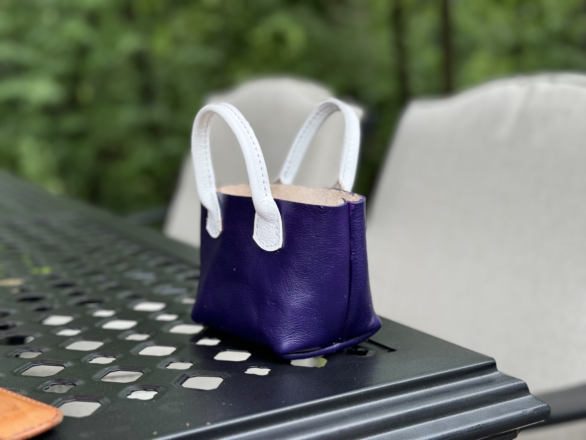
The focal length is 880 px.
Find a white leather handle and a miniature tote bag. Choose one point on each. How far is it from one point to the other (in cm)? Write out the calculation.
White leather handle: at (253, 167), depth ≈ 38.1 cm
Miniature tote bag: at (283, 245), depth ≈ 38.8 cm
Difference in the image plane ≈ 3.6 cm
Depth difference = 38.8 - 38.1 = 0.7 cm
Total distance = sqrt(difference in the image plane^2 + depth difference^2) = sqrt(3.6^2 + 0.7^2) = 3.7 cm
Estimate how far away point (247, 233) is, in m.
0.403
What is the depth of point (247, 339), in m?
0.412
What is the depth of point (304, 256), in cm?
38.6
